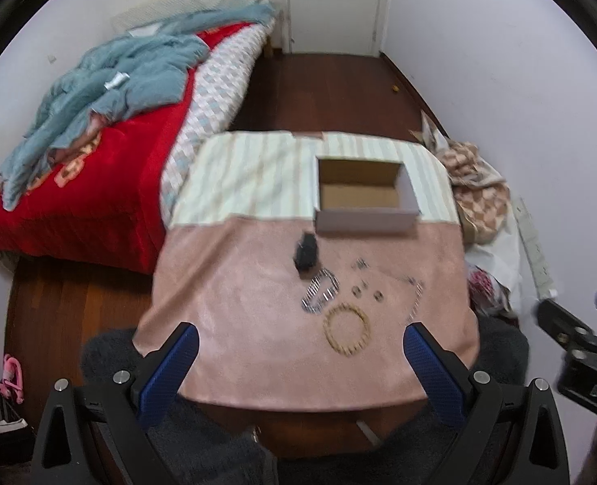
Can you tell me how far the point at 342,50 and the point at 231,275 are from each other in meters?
2.491

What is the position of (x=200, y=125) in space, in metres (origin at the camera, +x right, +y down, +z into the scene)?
(-0.265, -0.318, 0.586)

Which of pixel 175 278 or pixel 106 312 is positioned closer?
pixel 175 278

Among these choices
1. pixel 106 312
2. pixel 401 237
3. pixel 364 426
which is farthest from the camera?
pixel 106 312

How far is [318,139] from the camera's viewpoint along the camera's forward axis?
21.92 inches

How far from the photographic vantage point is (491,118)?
76.5cm

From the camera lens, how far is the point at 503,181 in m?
0.674

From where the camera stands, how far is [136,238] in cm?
53.3

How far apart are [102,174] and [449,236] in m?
0.804

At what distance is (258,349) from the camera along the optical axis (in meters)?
0.347

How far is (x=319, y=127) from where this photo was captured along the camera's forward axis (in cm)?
128.1

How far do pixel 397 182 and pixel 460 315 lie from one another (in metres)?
0.287

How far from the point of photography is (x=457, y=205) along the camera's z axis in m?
0.724

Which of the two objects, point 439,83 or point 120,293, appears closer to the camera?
point 120,293

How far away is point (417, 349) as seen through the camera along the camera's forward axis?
94mm

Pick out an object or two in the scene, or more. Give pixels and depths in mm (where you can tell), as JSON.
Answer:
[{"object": "silver chain bracelet", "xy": [319, 291]}, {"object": "black watch", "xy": [307, 254], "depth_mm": 371}, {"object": "wooden bead bracelet", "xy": [347, 330]}]

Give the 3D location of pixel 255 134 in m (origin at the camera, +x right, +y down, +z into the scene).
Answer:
(-0.106, -0.268, 0.574)

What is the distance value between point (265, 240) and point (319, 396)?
272 mm
